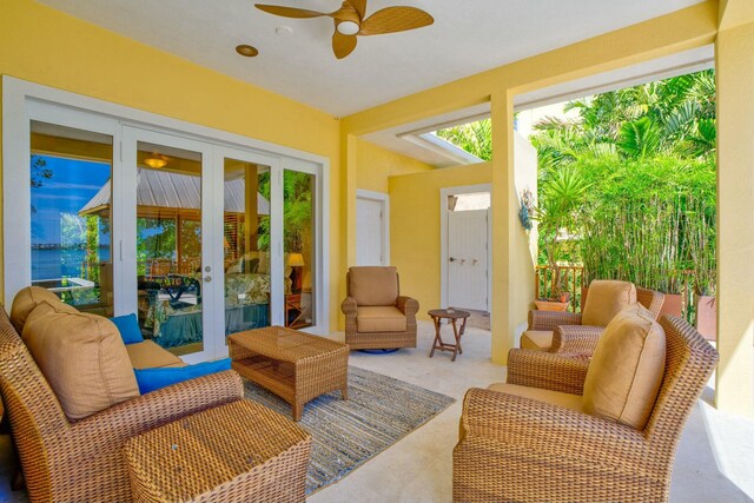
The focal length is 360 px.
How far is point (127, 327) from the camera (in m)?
2.832
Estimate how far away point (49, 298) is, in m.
1.980
